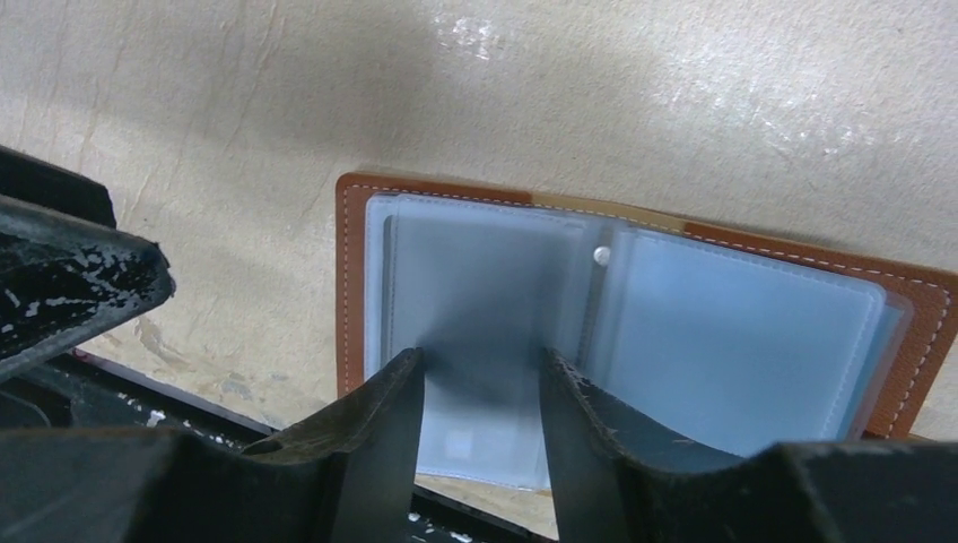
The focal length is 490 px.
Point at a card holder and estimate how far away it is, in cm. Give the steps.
Pixel: (733, 339)
Edges: (364, 329), (875, 385)
Span in pixels = √((875 - 364)² + (385 - 329)²) = 514 px
Actual span ≈ 14.6 cm
Depth = focal length × actual span / span in pixels = 490 × 14.6 / 514 = 13.9 cm
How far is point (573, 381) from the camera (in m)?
0.11
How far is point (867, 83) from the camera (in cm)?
11.7
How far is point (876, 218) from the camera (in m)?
0.13
